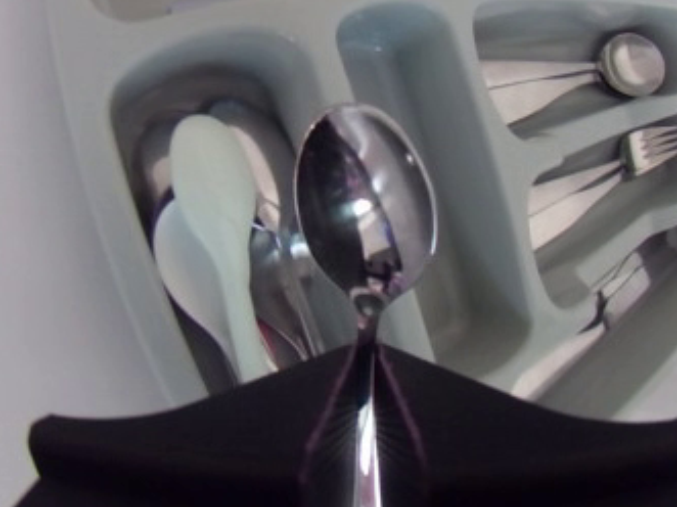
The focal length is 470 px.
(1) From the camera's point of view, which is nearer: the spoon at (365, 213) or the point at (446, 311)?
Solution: Of the spoon at (365, 213) and the point at (446, 311), the camera is closer to the spoon at (365, 213).
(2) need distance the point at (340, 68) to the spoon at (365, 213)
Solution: Going straight from the point at (340, 68) to the spoon at (365, 213) covers 5.3 centimetres.
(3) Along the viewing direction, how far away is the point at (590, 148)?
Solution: Relative to the camera, the point at (590, 148) sits at a depth of 22.7 centimetres.
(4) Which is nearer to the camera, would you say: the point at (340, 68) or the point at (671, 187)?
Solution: Of the point at (671, 187) and the point at (340, 68), the one nearer the lens is the point at (340, 68).
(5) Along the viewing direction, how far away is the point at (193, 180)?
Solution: The point at (193, 180) has a depth from the camera of 12.1 centimetres.
